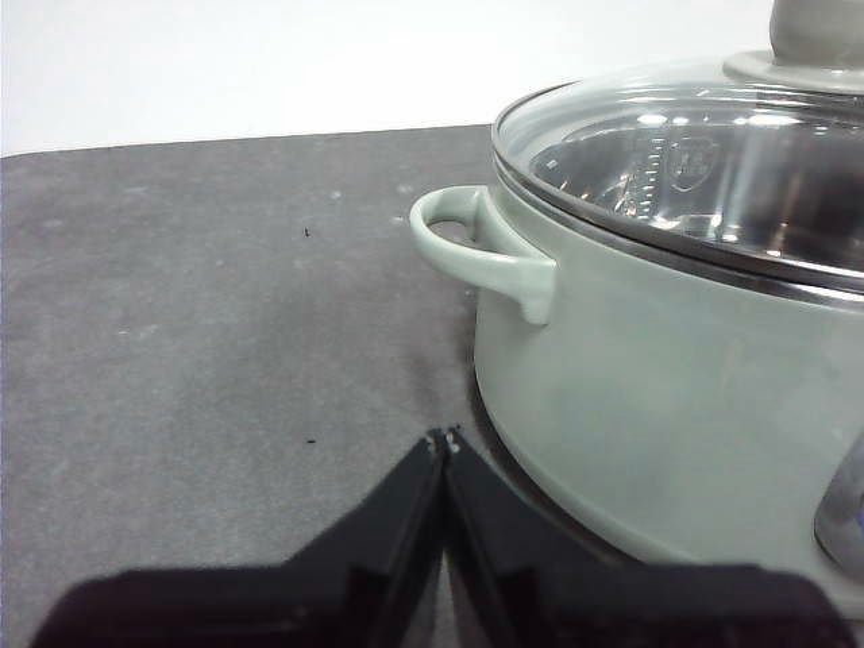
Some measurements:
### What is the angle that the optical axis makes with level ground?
~34 degrees

